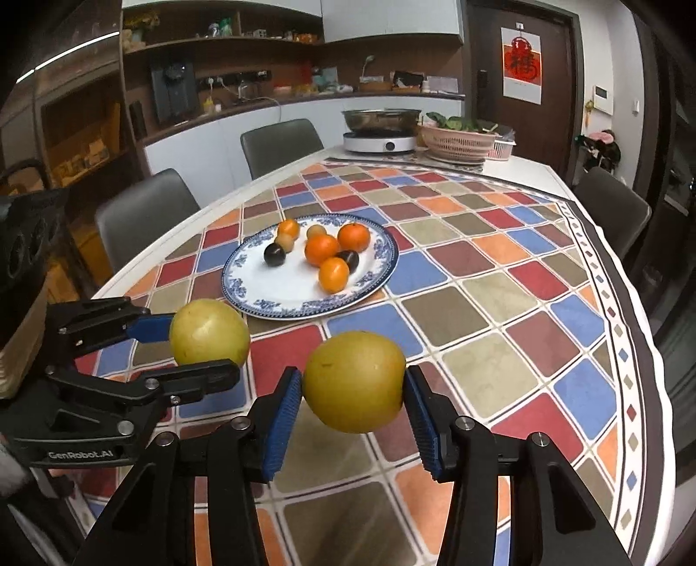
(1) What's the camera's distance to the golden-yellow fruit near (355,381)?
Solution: 101 mm, roughly.
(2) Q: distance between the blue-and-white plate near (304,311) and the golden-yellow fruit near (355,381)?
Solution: Around 153 mm.
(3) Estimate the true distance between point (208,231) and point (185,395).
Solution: Somewhere around 427 mm.
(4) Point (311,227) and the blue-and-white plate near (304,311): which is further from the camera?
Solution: Point (311,227) is the farther one.
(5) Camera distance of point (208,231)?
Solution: Roughly 439 mm from the viewpoint.
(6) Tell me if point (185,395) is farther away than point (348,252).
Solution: Nope
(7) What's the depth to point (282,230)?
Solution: The camera is 352 mm from point (282,230).
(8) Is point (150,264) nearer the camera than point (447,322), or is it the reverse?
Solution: Point (447,322), it seems.
